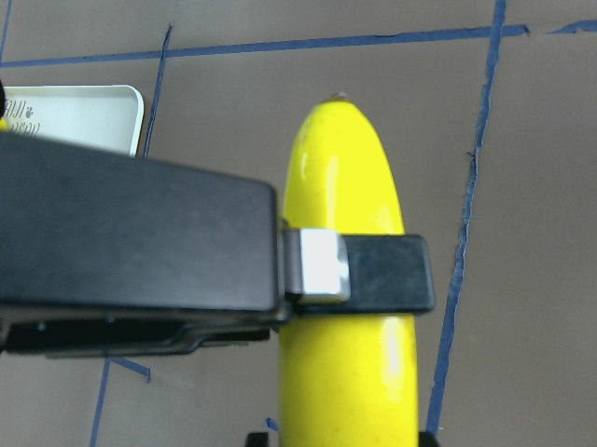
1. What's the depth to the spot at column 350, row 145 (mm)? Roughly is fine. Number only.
123
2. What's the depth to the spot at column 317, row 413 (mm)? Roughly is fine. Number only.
111
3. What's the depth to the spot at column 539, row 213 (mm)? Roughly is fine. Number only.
346
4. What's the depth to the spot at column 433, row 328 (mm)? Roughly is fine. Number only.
374
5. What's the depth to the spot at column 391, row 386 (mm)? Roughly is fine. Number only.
110
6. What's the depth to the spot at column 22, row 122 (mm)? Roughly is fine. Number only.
692
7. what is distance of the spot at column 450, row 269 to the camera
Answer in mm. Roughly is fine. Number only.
373
